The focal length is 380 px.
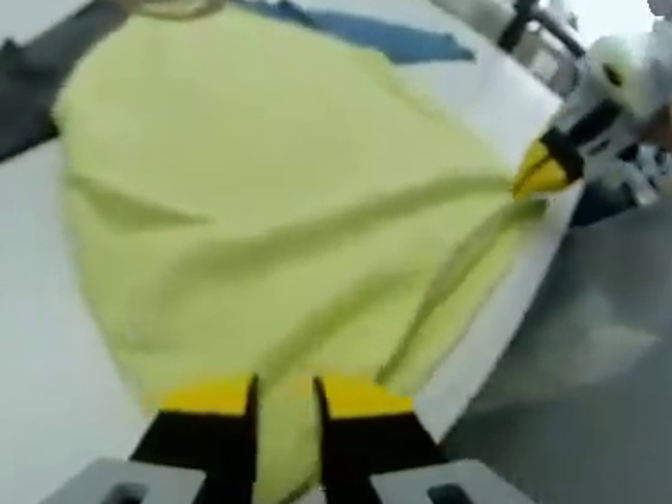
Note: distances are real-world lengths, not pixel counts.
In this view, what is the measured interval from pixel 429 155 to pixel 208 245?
20.1cm

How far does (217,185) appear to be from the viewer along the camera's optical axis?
0.645ft

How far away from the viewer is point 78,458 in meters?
0.102

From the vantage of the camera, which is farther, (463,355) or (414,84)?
(414,84)

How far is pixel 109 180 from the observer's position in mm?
163

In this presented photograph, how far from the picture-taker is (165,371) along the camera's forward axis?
13.5 cm

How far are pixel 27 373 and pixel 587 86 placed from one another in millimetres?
415

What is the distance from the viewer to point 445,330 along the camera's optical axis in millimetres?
205

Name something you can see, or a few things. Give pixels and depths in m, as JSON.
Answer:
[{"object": "long-sleeved shirt", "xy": [250, 155], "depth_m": 0.221}, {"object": "blue sleeve", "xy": [385, 32], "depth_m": 0.461}]

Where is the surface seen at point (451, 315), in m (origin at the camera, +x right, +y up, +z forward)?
(0.068, -0.037, 0.213)

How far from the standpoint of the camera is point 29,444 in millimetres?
94

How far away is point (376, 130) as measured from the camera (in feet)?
0.955

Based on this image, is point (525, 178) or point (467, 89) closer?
point (525, 178)

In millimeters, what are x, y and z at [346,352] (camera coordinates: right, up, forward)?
(6, -47, 174)

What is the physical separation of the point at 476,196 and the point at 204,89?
0.227 metres

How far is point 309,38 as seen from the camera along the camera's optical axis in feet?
1.165

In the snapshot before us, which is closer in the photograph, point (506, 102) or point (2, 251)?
point (2, 251)

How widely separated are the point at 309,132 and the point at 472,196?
140mm
